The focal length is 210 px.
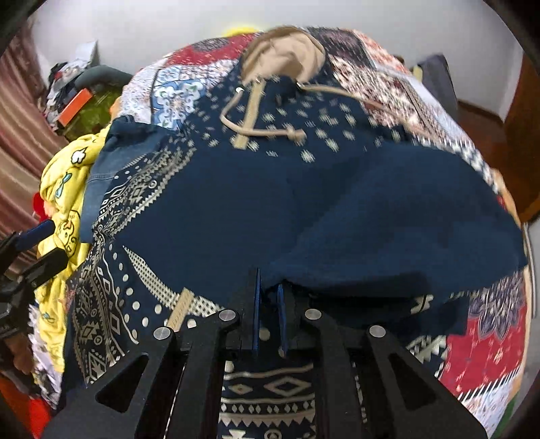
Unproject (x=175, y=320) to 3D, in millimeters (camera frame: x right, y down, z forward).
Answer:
(-63, 70, 128)

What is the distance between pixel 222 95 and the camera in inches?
9.97

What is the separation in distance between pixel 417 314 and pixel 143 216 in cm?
24.2

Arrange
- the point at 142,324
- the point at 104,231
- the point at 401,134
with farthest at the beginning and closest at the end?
1. the point at 104,231
2. the point at 401,134
3. the point at 142,324

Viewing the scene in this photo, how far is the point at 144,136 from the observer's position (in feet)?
1.149

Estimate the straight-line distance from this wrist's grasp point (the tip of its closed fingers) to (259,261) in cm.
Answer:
1.3

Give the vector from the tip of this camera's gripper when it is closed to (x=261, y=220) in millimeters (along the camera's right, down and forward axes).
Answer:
(-2, -39, 12)

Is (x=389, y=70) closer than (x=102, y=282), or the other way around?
(x=102, y=282)

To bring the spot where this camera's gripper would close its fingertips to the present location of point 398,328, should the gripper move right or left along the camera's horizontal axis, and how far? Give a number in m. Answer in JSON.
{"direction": "right", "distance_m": 0.078}

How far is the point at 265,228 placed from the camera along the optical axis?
138mm

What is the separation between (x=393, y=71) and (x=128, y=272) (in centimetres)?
56.1

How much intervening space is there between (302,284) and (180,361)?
67 millimetres

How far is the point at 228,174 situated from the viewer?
6.51 inches

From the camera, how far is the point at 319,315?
7.3cm

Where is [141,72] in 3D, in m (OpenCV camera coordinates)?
(-0.327, -0.404, 0.373)

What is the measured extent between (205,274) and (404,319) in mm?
134

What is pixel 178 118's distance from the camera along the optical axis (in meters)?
0.368

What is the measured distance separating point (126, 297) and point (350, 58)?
0.503 meters

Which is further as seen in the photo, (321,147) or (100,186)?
(100,186)

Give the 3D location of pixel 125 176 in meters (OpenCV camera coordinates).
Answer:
(-0.210, -0.072, 0.260)

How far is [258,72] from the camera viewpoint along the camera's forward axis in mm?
211

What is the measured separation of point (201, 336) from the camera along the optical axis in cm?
6.5

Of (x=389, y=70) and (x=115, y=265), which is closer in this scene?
(x=115, y=265)

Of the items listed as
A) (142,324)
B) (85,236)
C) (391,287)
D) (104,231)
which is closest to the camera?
(391,287)

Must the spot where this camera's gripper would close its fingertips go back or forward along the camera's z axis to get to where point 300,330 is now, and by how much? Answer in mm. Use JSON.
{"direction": "back", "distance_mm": 58}

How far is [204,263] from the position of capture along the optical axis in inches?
5.63

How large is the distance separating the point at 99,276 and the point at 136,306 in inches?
3.07
